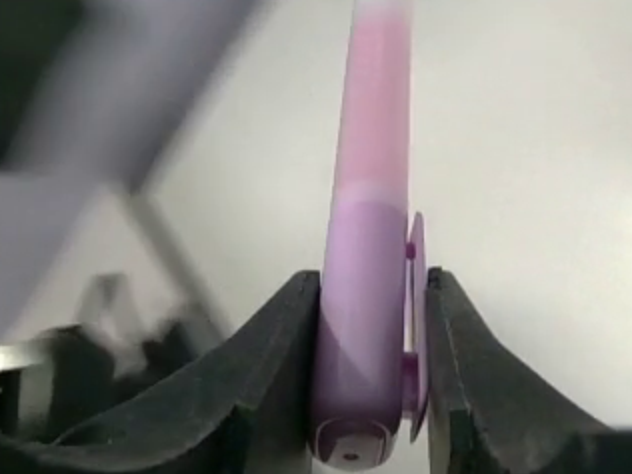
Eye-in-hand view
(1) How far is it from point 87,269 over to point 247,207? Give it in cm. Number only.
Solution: 20.7
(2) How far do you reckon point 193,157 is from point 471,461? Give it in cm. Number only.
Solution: 62.8
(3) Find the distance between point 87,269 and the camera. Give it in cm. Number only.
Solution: 72.8
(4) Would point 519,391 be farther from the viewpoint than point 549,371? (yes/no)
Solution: no
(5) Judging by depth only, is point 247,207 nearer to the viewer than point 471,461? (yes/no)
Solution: no
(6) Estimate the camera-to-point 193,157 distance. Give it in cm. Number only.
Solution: 67.4
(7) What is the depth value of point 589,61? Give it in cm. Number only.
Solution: 41.0
